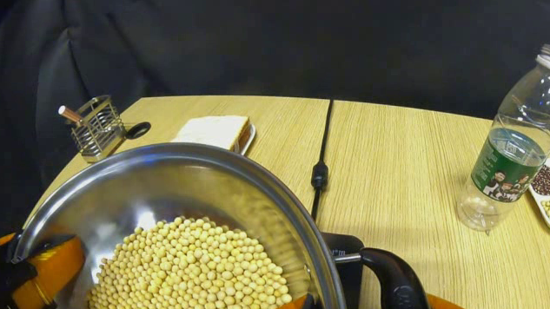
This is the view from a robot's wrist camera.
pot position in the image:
(150, 190)
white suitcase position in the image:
not in the image
